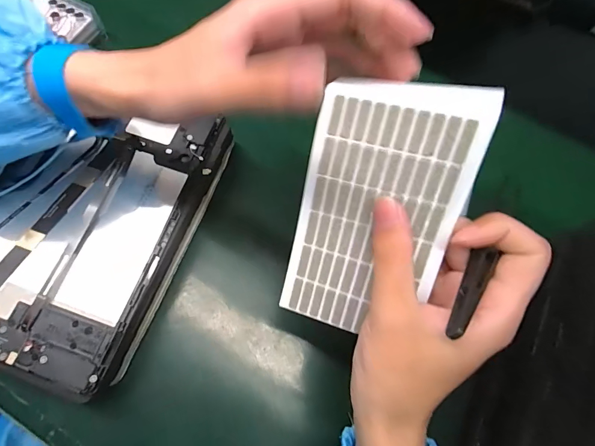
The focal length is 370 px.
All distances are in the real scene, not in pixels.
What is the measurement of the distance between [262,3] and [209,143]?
0.493 ft

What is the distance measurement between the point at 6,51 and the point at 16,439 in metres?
0.282

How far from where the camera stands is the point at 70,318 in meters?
0.243

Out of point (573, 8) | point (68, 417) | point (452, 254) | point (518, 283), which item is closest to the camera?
point (518, 283)

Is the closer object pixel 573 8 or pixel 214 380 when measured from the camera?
pixel 214 380

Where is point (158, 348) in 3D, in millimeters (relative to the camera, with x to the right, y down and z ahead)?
(-120, 108, 307)

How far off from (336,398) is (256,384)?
6.6 cm

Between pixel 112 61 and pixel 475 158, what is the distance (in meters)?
0.197

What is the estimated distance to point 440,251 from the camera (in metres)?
0.205

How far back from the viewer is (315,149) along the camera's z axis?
0.670 ft

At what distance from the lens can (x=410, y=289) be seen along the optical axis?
7.38 inches

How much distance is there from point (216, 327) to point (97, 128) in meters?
0.190

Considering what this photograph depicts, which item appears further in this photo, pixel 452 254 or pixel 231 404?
pixel 231 404

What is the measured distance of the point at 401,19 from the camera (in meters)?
0.179

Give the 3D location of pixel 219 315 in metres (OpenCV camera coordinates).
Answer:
(-0.071, 0.084, 0.325)

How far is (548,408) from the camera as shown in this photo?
0.241 meters

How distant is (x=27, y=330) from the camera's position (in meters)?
0.236

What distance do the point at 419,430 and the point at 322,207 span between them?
0.128 m

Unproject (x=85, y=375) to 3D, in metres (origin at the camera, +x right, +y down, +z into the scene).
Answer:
(-0.140, 0.101, 0.231)

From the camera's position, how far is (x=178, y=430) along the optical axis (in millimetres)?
279

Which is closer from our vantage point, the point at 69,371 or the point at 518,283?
the point at 518,283

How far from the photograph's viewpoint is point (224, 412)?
0.290m

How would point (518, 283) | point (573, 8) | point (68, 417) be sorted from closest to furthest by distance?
point (518, 283), point (68, 417), point (573, 8)
